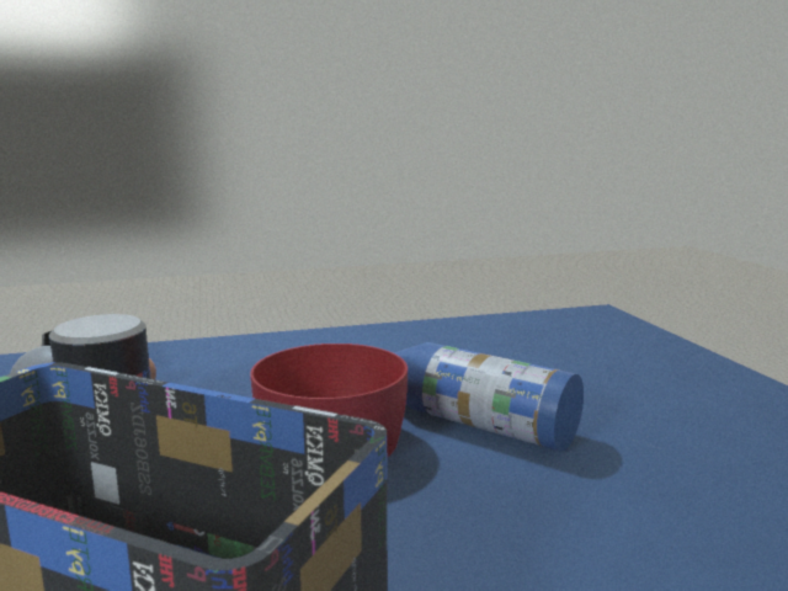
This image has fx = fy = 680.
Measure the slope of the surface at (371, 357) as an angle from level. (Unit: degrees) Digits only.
88
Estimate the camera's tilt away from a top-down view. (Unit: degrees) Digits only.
75
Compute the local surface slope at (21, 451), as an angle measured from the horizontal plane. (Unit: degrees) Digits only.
90
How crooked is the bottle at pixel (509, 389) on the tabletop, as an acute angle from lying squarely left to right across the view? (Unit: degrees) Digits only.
35
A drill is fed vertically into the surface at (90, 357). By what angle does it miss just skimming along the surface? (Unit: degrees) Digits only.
0
